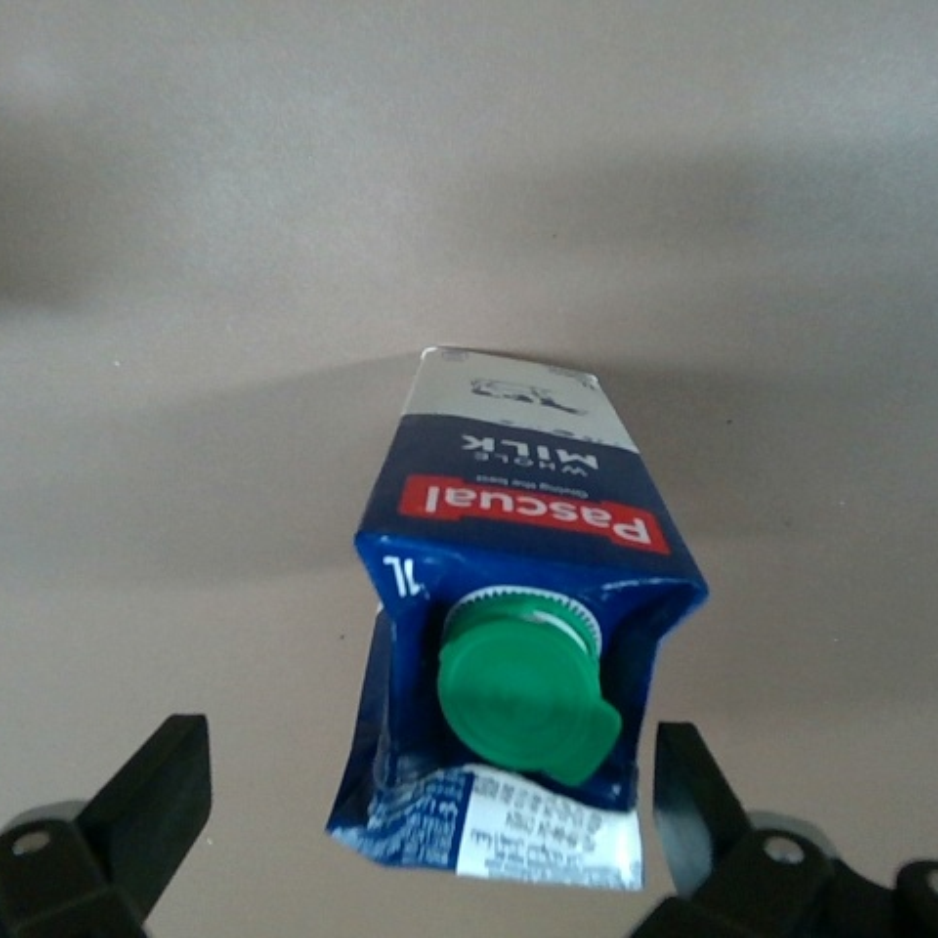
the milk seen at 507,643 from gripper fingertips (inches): 1.7
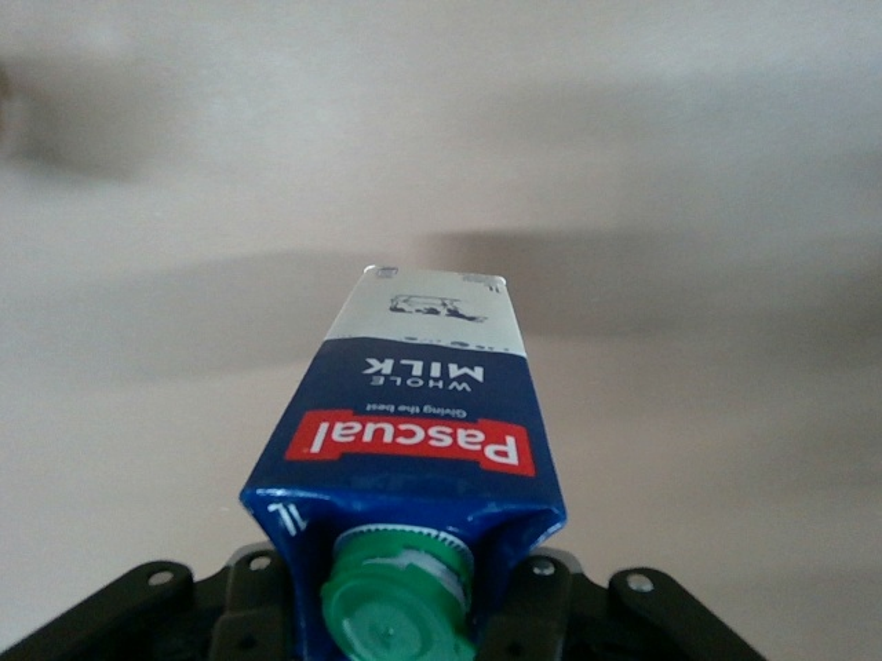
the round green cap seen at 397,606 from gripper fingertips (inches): 2.3
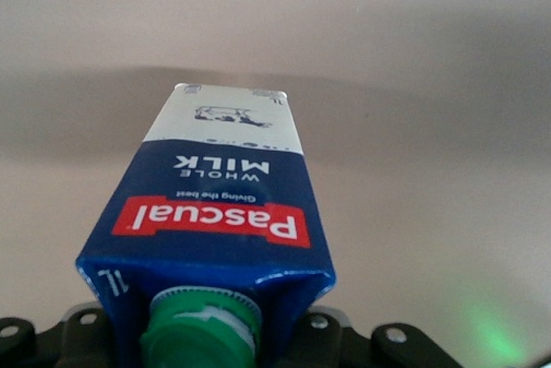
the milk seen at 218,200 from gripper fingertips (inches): 2.1
